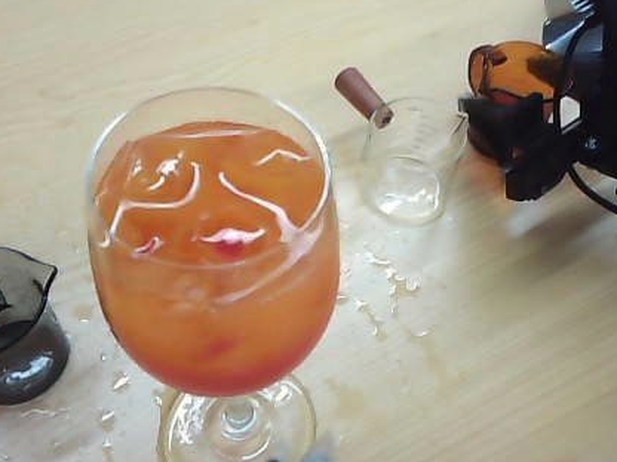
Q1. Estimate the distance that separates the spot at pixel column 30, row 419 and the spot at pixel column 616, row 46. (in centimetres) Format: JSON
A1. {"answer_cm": 35.2}

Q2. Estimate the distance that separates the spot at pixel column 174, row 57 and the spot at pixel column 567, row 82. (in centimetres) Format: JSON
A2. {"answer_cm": 27.9}

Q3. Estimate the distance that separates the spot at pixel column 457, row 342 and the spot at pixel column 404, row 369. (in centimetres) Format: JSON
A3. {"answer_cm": 3.6}

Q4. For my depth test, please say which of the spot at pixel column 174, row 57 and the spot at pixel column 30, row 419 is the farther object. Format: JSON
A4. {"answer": "spot at pixel column 174, row 57"}

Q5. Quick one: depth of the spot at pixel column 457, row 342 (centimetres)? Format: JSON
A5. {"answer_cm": 37.7}

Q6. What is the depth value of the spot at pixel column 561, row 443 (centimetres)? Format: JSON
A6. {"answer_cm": 34.5}

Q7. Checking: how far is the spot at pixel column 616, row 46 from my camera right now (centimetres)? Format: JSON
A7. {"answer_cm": 34.3}

